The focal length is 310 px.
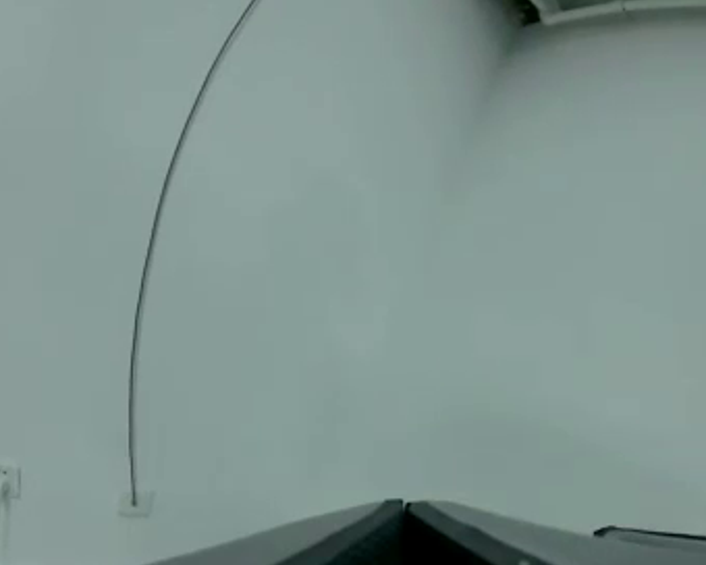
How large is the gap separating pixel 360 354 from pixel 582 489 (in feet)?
2.398

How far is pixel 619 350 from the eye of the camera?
50.2 cm

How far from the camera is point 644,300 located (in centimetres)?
50.4

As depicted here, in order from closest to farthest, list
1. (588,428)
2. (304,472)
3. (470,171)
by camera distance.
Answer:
(588,428) < (304,472) < (470,171)

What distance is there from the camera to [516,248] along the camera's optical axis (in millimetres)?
823

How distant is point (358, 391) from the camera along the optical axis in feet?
3.282

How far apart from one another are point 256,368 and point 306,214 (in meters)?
0.424

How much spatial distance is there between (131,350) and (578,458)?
991mm

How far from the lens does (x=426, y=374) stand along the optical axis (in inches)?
33.60

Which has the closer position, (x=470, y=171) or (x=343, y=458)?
(x=343, y=458)

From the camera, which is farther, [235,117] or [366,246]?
[366,246]

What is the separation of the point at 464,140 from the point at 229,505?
4.904ft

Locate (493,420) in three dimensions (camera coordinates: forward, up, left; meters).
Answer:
(0.645, -0.323, -0.331)

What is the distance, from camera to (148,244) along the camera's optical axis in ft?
2.130

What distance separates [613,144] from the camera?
0.721 m

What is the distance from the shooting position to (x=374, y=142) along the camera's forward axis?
93.6 centimetres

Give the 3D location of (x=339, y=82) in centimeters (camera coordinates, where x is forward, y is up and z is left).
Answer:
(84.7, 56.0, 5.0)

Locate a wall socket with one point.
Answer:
(1, 480)
